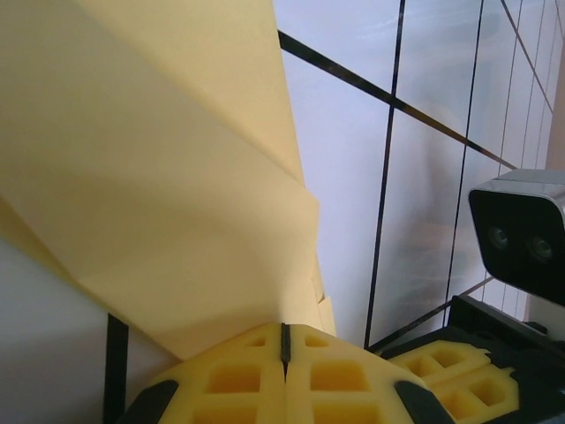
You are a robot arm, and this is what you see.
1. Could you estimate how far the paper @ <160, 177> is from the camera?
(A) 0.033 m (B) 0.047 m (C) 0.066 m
(C) 0.066 m
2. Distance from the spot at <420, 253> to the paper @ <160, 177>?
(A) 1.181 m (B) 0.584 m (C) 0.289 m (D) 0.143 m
(D) 0.143 m
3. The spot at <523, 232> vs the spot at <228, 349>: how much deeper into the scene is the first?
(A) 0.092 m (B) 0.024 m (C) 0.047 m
(C) 0.047 m
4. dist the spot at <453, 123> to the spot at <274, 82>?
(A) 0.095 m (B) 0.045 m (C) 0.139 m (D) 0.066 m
(C) 0.139 m
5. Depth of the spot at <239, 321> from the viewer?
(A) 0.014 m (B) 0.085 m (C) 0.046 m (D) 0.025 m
(B) 0.085 m
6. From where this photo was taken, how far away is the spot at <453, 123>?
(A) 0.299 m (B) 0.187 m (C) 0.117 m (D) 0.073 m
(B) 0.187 m
